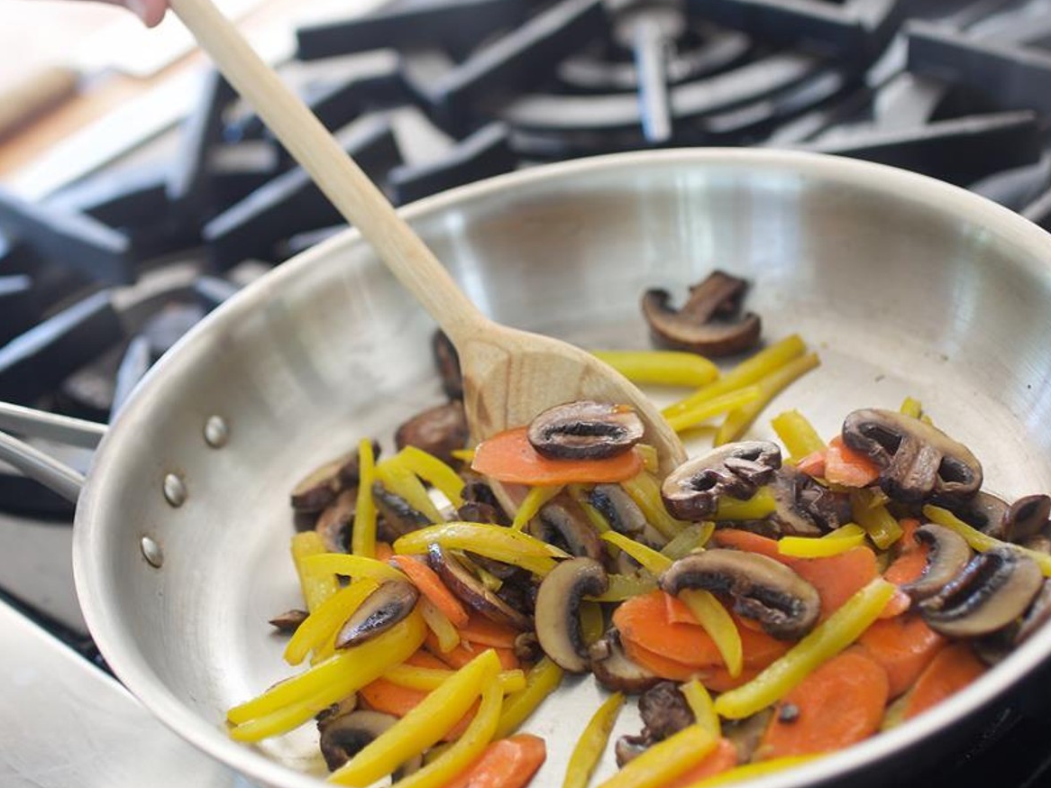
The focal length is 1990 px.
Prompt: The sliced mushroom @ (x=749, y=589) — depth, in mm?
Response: 536mm

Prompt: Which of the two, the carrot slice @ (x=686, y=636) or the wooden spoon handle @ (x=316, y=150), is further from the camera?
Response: the wooden spoon handle

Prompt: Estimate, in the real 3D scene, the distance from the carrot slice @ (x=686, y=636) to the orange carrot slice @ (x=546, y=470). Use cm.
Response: 6.8cm

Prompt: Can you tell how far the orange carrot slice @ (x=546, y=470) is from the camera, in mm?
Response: 582mm

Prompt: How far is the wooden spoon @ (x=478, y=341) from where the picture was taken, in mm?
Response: 617mm

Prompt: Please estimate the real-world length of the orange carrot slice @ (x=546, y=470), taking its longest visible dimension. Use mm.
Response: 49mm

